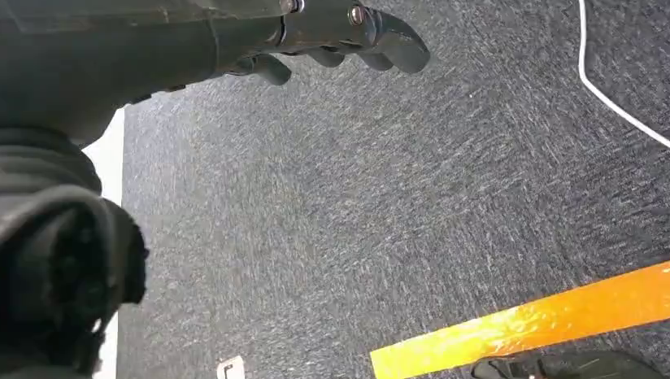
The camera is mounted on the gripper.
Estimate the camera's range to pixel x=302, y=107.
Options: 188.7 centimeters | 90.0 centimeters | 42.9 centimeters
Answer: 90.0 centimeters
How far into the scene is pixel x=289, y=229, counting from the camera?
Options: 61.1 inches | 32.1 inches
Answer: 32.1 inches
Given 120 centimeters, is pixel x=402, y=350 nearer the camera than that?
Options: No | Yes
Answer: Yes
